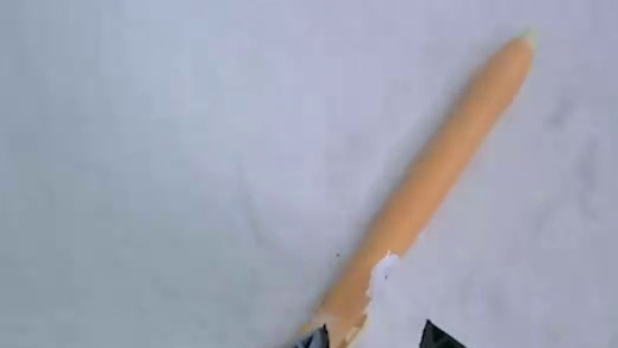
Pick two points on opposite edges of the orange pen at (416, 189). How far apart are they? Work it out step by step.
True size ~ 1.2 cm
Edges: (402, 180), (439, 205)
Size in pixels = sqrt((439 - 402)**2 + (205 - 180)**2) = 45 px
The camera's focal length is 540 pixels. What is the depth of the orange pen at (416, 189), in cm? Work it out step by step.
Depth = focal length * true size / size in pixels = 540 * 1.2 / 45 = 14.4 cm
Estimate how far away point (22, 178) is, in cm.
14.9
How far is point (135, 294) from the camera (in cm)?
15.2
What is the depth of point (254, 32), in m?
0.147
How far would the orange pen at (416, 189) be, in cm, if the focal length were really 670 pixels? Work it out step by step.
Depth = focal length * true size / size in pixels = 670 * 1.2 / 45 = 17.9 cm
